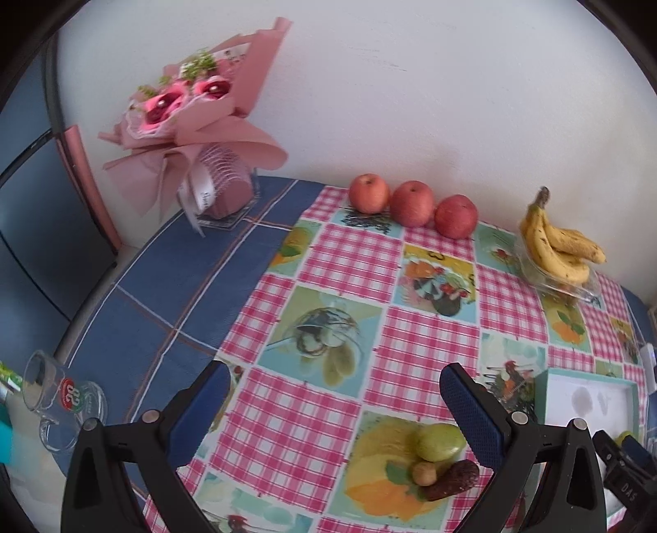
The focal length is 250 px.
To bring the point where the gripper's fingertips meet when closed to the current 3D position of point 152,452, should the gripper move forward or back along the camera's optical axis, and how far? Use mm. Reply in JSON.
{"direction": "back", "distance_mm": 85}

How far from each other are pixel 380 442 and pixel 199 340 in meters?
0.232

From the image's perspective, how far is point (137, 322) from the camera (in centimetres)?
28.1

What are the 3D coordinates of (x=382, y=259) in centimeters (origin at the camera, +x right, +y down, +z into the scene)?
(6.8, -4.0, 33.9)

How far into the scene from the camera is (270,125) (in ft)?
1.375

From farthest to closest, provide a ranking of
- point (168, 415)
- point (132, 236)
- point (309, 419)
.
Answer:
point (132, 236) > point (309, 419) > point (168, 415)

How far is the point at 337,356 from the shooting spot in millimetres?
262

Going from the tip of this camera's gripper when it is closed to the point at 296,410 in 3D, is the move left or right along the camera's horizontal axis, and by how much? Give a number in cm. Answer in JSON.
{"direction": "left", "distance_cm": 3.5}

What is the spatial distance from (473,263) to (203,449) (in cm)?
43.2

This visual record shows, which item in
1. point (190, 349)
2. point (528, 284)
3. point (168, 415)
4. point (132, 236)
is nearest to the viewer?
point (168, 415)

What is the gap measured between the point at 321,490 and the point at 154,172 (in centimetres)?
42.2

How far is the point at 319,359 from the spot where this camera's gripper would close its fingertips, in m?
0.136

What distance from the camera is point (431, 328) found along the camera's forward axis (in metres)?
0.279

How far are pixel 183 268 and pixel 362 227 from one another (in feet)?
0.946

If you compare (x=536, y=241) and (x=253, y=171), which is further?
(x=253, y=171)

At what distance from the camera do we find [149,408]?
210mm

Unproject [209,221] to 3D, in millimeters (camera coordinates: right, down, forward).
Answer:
(-219, -121, 399)

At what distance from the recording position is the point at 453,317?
285 mm

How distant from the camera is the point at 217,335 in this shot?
0.901 feet

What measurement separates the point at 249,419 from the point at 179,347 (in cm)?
12.9

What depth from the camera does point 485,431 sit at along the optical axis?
0.063m

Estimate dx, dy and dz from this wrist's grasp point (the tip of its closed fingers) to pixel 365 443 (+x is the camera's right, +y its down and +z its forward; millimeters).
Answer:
(31, 111, 75)

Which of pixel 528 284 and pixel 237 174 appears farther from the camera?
pixel 528 284

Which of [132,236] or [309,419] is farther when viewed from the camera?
[132,236]

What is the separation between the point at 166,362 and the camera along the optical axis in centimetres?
24.9

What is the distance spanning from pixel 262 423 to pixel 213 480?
0.085 metres

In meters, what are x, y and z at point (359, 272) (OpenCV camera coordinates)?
(0.035, -0.021, 0.327)
